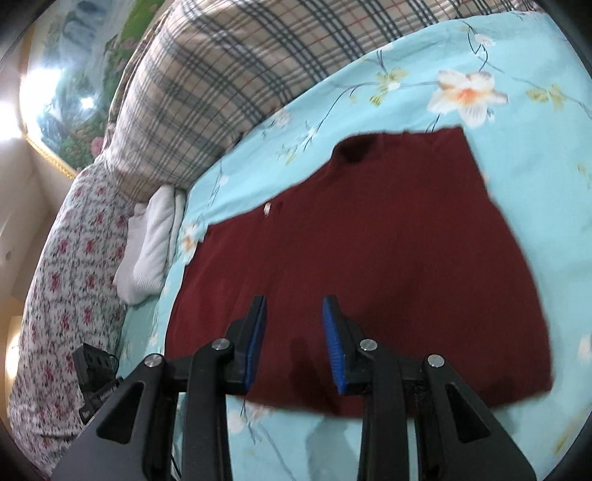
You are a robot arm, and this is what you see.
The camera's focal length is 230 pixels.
**In this picture, how far from the camera is the surface at column 245, row 158 (centimeters)?**
44.0

**Camera distance of the surface at column 216, row 94 (centimeters)?**
36.3

**the surface at column 273, row 227 further from lens than the surface at column 289, row 180**
Nope

**Length of the straight line joining the surface at column 216, row 94 and the surface at column 245, row 158 (centimeters)?**
15.3

**ok so the surface at column 474, row 300 and the surface at column 235, row 262, which one is further away from the camera in this shot**
surface at column 235, row 262

**If you stretched a string from the surface at column 235, row 262 straight to the surface at column 474, row 300, how long would it be (centimeters)?**
25.4

**Compute the norm of the vector from the surface at column 300, row 234 to the surface at column 289, row 180. Report lengths in centimeters.**
11.9

